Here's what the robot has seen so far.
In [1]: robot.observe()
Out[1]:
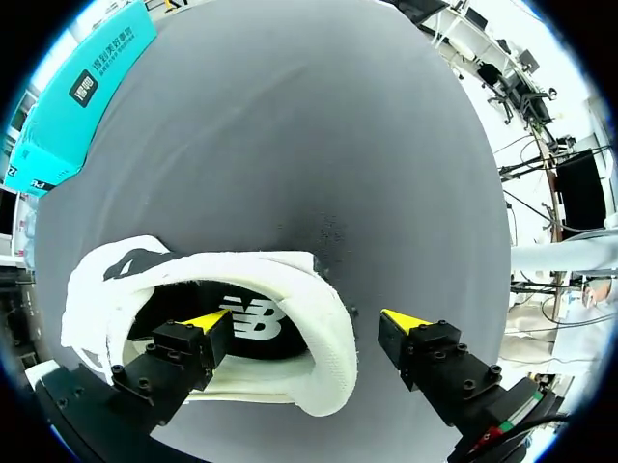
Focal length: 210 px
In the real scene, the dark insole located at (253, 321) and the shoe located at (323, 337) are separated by 0.073 m, point to point.
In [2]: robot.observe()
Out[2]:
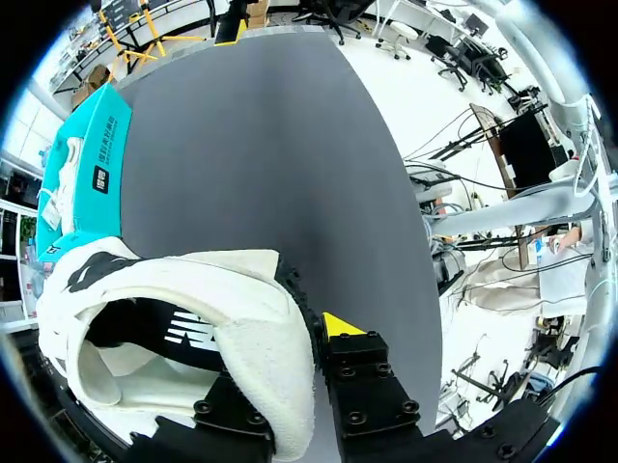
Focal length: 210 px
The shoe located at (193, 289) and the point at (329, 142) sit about 0.412 m from each other.
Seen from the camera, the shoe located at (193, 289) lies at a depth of 0.067 m.
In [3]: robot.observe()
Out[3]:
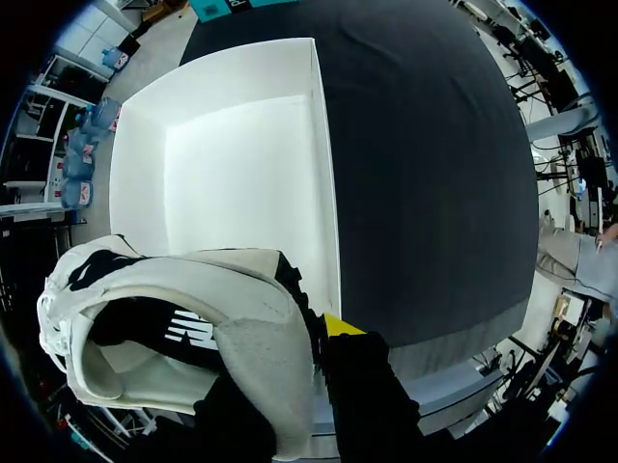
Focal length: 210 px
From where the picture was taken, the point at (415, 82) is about 0.285 m away.
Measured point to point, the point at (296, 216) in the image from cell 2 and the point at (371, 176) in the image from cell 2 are 0.183 m apart.
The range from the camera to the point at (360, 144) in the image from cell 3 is 0.305 m.
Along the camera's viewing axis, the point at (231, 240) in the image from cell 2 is 0.357 m out.
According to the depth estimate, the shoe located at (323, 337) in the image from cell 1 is 0.069 m from the camera.
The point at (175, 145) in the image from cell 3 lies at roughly 0.308 m from the camera.
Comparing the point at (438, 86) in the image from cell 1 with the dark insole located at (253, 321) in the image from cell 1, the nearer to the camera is the dark insole located at (253, 321) in the image from cell 1.
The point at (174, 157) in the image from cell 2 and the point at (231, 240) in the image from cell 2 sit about 0.240 m from each other.
